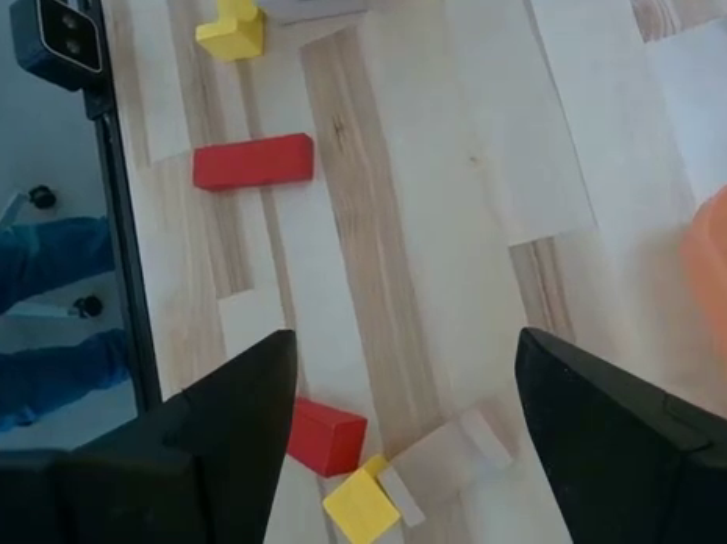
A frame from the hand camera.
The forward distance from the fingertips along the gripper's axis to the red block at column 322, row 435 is 13 centimetres.
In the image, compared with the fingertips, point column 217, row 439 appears lower.
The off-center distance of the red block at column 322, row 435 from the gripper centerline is 3 centimetres left.
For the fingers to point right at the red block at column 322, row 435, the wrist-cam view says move down.
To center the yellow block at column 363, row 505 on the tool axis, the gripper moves 1 centimetre left and 14 centimetres down.
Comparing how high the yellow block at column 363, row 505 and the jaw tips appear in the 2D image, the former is lower.
